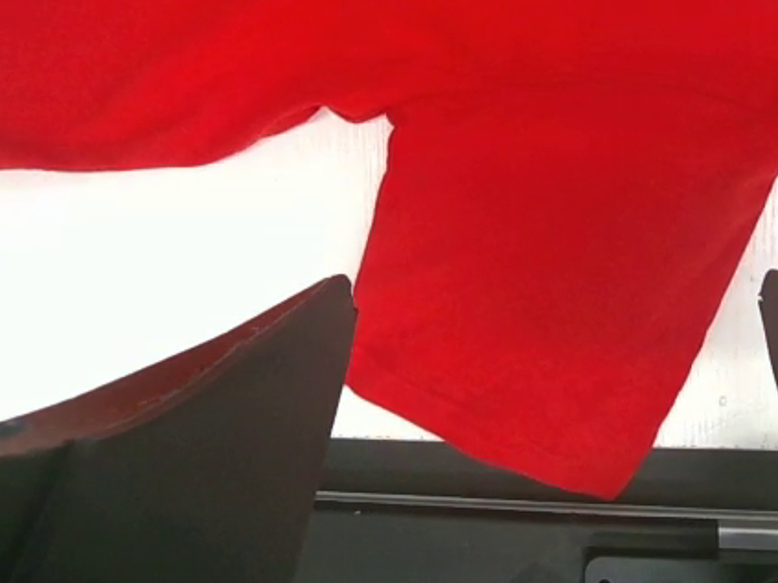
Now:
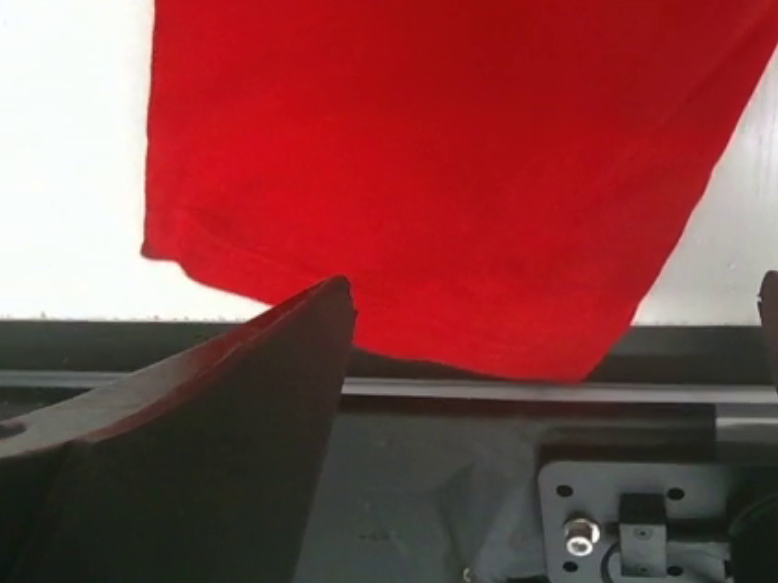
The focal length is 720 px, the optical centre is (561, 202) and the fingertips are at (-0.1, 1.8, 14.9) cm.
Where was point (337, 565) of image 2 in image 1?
out of view
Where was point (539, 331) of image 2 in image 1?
[590, 448]
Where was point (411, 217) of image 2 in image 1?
[512, 358]
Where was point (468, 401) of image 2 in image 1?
[534, 511]
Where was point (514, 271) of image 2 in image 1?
[575, 399]
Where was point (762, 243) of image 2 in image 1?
[742, 387]
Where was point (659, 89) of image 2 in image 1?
[672, 279]
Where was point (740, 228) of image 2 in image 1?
[727, 377]
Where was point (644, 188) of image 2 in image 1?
[663, 343]
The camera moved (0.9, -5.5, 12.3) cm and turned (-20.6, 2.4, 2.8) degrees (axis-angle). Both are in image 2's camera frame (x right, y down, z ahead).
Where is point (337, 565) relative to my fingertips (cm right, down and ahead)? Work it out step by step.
Same point in image 1: out of view, so can't triangulate
Depth by eye: about 29.8 cm
Right of the camera: about -9.4 cm
Down from the camera: about 15.2 cm
From the fingertips = (right, down, depth) - fingertips = (-9.4, 15.2, 29.8) - (-0.1, 1.8, 14.9) = (-9.3, 13.4, 14.9) cm
Is that point where the fingertips would close? no
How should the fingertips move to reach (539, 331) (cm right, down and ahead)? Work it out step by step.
Same point in image 1: (590, 448)
Lens distortion: small
With the camera's turn undone = (590, 448) rotated by (20.6, -2.4, -2.8) degrees = (564, 179)
Shift in y = 179 - 331 = -152 px
Pixels from centre = 179 - 202 = -23 px
Depth = (focal length * move down - pixels from centre * move ahead) / shift = (720 * (-5.5) - (-23) * 12.3) / (-152) = (-3960 - (-282.9)) / (-152) = -3677.1 / (-152) = 24.2 cm
Right of the camera = (x - centre x) * depth / focal length = (539 - 561) * 24.2 / 720 = -0.7 cm
Down from the camera = (y - centre y) * depth / focal length = (331 - 202) * 24.2 / 720 = 4.3 cm
From the fingertips = (right, down, depth) - fingertips = (-0.7, 4.3, 24.2) - (-0.1, 1.8, 14.9) = (-0.6, 2.5, 9.3) cm
Is that point where the fingertips would close? no
